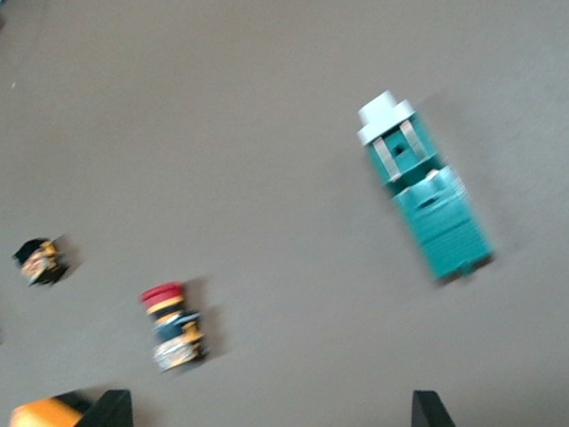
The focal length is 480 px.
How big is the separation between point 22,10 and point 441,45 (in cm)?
51.3

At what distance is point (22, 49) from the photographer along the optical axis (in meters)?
0.602

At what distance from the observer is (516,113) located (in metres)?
0.339

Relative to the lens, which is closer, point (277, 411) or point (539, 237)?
point (539, 237)

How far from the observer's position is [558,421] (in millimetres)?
304

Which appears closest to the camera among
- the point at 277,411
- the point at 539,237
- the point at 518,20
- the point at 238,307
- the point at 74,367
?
the point at 539,237

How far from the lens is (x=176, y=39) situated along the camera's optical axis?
492mm

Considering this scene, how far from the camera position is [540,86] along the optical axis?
1.095 ft

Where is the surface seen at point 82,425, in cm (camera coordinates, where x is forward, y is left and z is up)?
(12.5, 5.4, -5.6)

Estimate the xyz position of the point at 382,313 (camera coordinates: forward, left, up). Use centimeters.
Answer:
(36.8, -7.8, -7.9)

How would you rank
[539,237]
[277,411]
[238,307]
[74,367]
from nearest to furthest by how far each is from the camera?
[539,237], [277,411], [238,307], [74,367]

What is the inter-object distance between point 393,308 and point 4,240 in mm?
477

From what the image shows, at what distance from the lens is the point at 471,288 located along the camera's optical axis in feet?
1.112

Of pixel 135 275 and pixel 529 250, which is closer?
pixel 529 250

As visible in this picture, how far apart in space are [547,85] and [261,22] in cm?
25.2

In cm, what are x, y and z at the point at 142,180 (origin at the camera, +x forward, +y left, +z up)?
(49.5, 14.4, 3.3)

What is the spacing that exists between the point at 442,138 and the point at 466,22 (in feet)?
0.297

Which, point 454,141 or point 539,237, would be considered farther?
point 454,141

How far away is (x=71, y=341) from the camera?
0.519 m

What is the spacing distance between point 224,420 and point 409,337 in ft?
0.621

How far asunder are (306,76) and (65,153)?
300 mm

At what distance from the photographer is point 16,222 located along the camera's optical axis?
1.893 ft

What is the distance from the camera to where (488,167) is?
0.343 metres
